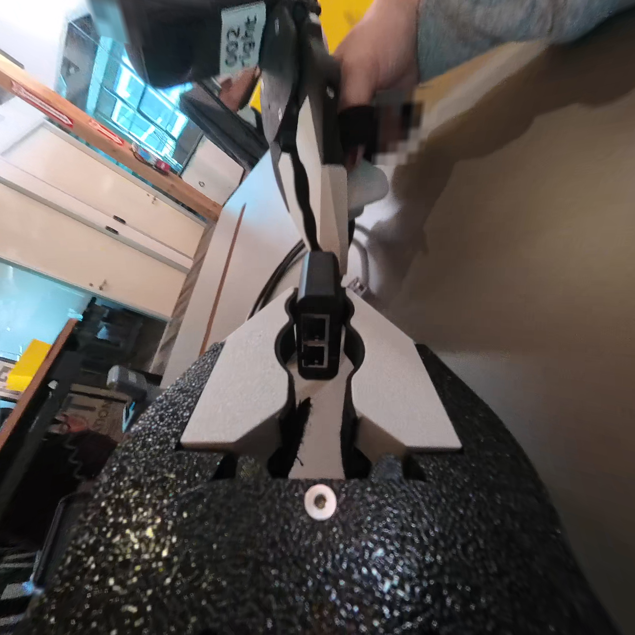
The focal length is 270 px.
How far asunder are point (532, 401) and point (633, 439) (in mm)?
26

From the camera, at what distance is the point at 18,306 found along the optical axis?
9.339ft

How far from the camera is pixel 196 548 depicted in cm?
4.4

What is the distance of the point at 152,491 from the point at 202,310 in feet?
1.57

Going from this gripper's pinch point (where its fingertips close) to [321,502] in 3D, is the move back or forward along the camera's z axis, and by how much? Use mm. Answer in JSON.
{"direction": "back", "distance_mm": 99}

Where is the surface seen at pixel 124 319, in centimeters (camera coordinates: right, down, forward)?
(-258.9, 3.3, 358.0)

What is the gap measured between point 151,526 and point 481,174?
0.22 metres

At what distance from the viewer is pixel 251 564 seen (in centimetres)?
4.2

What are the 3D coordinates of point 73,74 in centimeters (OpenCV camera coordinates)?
(-354.9, -354.4, 388.2)

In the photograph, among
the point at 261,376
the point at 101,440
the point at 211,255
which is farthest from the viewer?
the point at 101,440

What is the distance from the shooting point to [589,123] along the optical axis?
0.13 m

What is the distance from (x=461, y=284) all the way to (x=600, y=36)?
0.513ft

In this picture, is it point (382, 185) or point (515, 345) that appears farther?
point (382, 185)

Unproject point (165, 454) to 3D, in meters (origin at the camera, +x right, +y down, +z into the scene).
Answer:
(-0.035, 0.031, 0.061)

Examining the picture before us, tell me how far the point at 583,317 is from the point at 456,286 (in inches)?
2.14

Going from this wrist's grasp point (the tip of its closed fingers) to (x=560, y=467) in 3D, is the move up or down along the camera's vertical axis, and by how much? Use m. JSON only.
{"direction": "down", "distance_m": 0.067}

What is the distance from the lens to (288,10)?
149 mm

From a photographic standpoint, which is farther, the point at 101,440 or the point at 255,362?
the point at 101,440

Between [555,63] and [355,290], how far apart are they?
0.592ft

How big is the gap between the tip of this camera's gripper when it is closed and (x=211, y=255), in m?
0.56

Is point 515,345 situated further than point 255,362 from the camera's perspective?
Yes

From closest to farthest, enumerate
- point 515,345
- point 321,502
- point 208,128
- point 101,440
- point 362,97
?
point 321,502, point 515,345, point 362,97, point 101,440, point 208,128

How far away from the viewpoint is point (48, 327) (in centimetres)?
295.8

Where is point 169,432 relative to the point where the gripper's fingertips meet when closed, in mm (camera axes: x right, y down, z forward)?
(-36, 43, -87)

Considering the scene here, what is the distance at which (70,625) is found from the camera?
3.7 centimetres

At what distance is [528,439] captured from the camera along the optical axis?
0.10m

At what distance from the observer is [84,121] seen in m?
2.69
